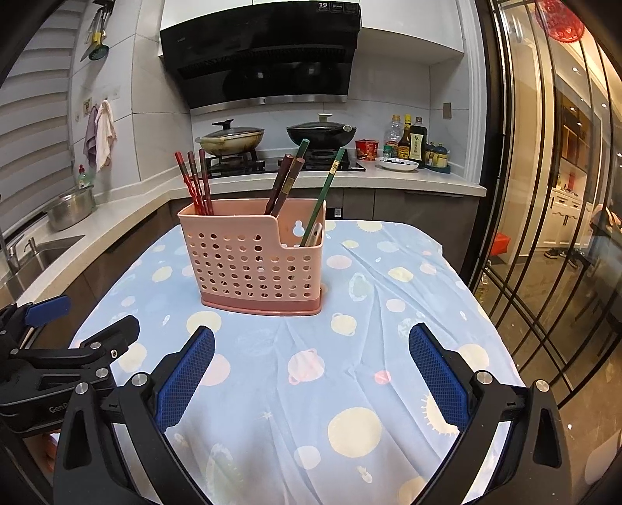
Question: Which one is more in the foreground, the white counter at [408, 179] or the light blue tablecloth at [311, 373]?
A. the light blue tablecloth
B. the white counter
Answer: A.

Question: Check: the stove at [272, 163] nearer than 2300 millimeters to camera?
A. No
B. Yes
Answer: B.

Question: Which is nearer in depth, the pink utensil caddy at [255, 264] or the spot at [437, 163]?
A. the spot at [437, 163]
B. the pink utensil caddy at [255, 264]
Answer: B.

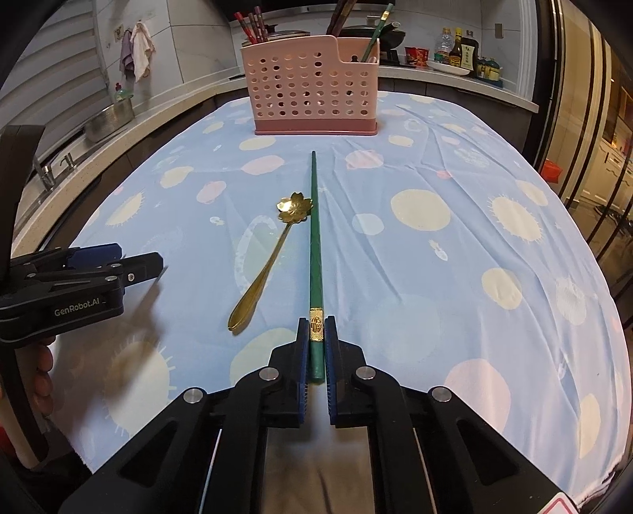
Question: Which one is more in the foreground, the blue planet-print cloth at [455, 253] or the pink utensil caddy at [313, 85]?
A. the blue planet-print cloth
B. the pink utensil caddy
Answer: A.

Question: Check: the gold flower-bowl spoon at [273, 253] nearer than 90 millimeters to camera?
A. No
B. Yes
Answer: A.

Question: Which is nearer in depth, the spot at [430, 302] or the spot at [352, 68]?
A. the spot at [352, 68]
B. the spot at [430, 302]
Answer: B.

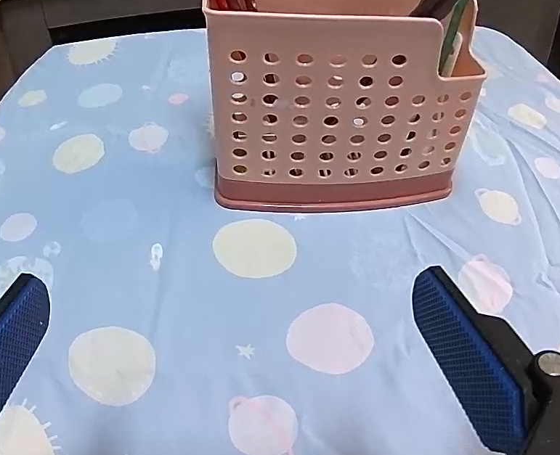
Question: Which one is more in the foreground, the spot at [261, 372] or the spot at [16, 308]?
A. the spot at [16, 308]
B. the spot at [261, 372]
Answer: A.

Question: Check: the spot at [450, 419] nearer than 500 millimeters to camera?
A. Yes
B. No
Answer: A.

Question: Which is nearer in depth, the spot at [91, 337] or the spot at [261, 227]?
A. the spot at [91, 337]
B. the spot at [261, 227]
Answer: A.

